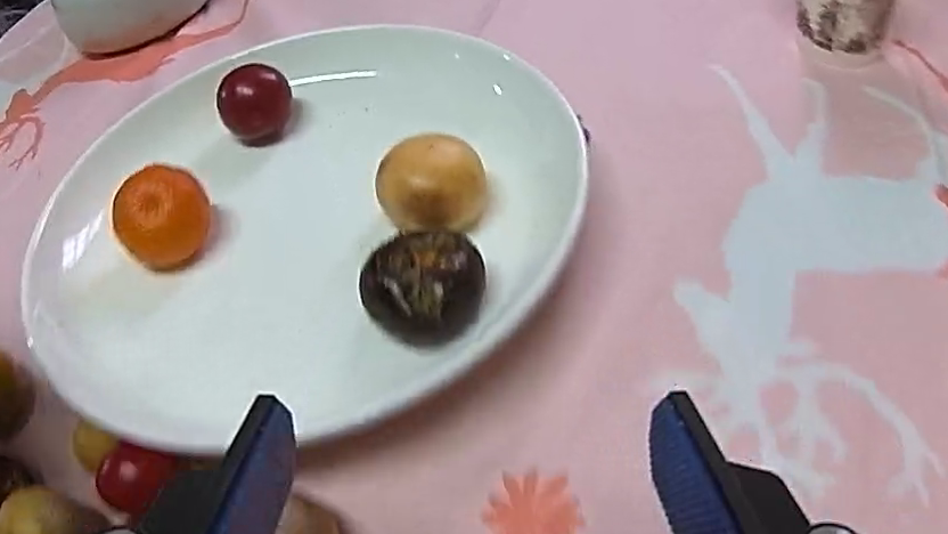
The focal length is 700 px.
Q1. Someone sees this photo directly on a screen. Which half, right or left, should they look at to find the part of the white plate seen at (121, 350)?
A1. Left

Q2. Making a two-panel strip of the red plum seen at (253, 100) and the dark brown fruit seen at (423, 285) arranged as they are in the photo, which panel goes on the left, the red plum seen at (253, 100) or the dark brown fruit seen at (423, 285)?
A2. The red plum

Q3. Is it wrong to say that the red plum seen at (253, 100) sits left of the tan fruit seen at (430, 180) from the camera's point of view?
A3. No

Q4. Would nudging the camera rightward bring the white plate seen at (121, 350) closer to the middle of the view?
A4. No

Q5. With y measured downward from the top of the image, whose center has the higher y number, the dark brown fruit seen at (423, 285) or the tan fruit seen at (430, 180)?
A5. The dark brown fruit

